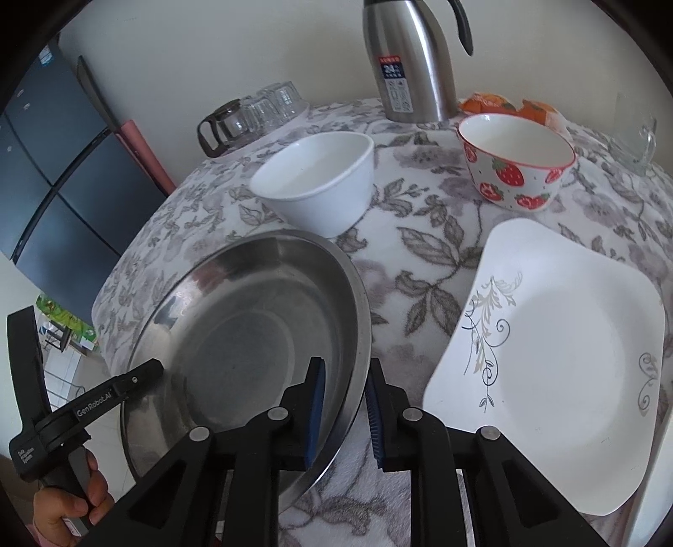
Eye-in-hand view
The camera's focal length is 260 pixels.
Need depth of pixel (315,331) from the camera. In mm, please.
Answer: In this image, the depth of pixel (315,331) is roughly 171 millimeters.
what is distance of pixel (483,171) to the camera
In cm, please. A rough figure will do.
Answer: From the viewpoint of this photo, pixel (483,171) is 17 centimeters away.
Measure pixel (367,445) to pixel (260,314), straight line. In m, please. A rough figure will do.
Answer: The 3D distance between pixel (367,445) and pixel (260,314) comes to 0.13 meters.
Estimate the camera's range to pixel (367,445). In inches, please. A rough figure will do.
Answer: Pixel (367,445) lies at roughly 5 inches from the camera.
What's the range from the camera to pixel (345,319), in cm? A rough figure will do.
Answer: The depth of pixel (345,319) is 15 centimeters.
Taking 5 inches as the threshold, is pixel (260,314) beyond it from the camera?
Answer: Yes
